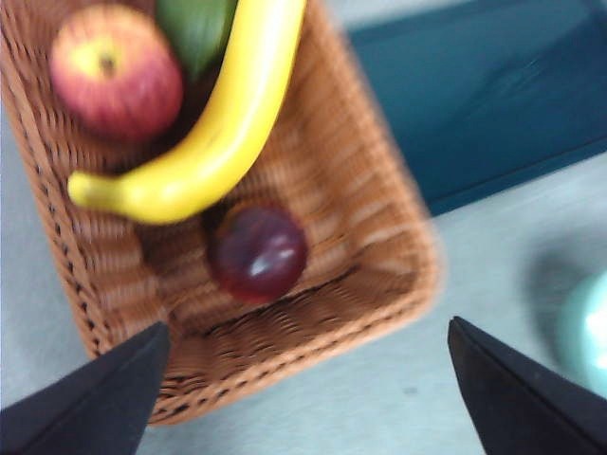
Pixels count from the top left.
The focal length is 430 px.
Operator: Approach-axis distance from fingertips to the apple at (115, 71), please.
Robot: 14.3 centimeters
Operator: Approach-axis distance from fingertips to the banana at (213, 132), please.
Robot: 15.8 centimeters
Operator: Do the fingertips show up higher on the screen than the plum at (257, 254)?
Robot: no
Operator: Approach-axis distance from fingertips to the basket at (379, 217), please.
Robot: 15.1 centimeters
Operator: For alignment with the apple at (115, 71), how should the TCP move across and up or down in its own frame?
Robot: left by 10.6 centimeters / up by 6.8 centimeters
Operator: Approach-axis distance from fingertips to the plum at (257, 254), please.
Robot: 10.4 centimeters
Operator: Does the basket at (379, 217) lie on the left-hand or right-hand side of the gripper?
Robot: right
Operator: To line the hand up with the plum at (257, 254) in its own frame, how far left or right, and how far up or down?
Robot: left by 2.9 centimeters / down by 2.2 centimeters
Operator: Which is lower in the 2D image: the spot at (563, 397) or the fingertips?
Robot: the spot at (563, 397)
